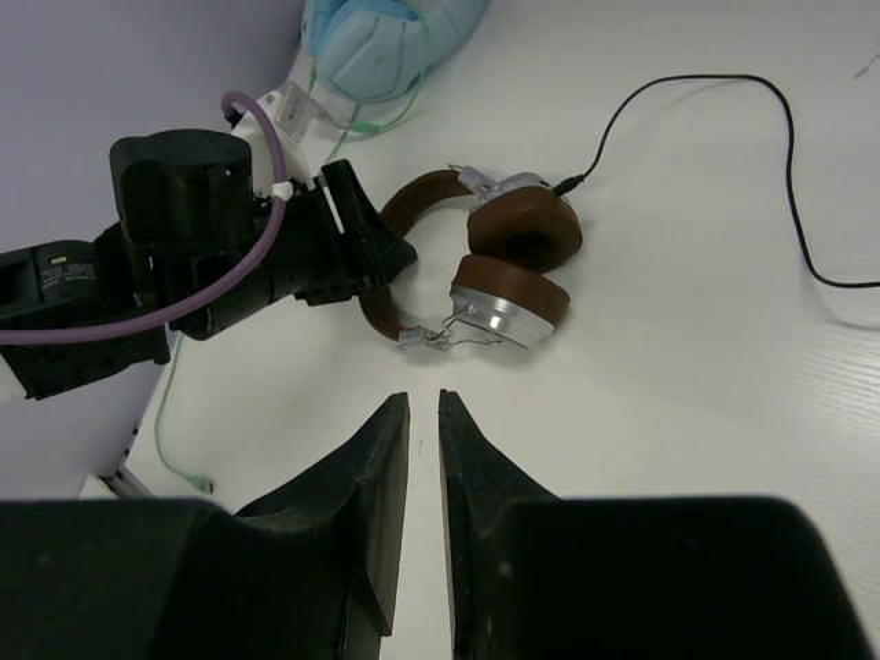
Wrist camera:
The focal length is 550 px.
### How far must I translate sideways so my jaws align with the silver earcups at x=512, y=305, in centimeters?
right: 5.0cm

